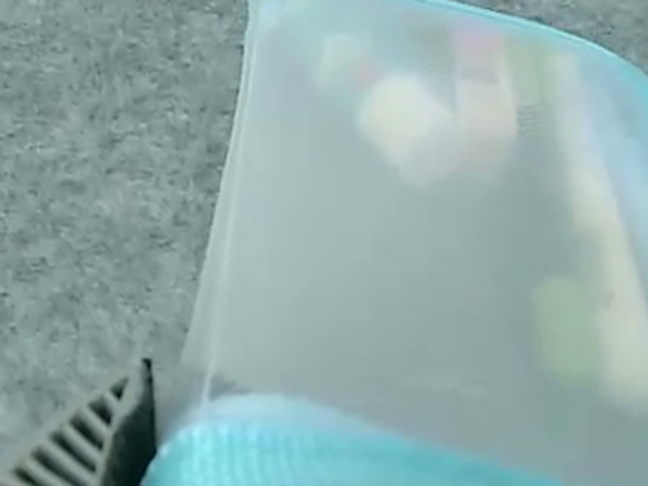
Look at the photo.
Question: What's the camera's distance to the spot at [168, 164]? Report lengths in meters. Use a full sentence.
Answer: The distance from the camera to the spot at [168, 164] is 0.242 m.

Question: distance from the spot at [41, 448] to the spot at [490, 343]? Report lengths in meters. Use a full sentence.
Answer: The vector from the spot at [41, 448] to the spot at [490, 343] has a length of 0.122 m.

Question: From where this photo was taken, how far away is the spot at [81, 440]? Report lengths in meters. Use a full sentence.
Answer: The spot at [81, 440] lies at roughly 0.104 m from the camera.

